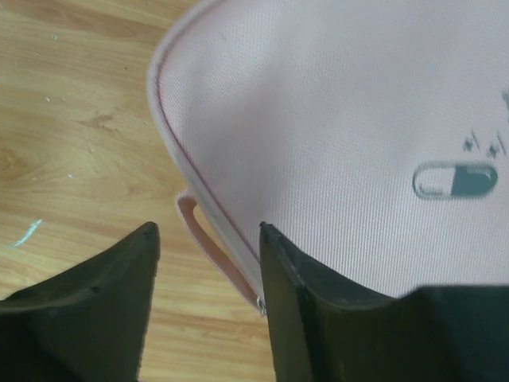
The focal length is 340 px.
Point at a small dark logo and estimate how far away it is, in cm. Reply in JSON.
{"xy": [444, 179], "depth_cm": 15.6}
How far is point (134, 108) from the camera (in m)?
0.236
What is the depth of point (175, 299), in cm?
26.9
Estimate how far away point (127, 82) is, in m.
0.232
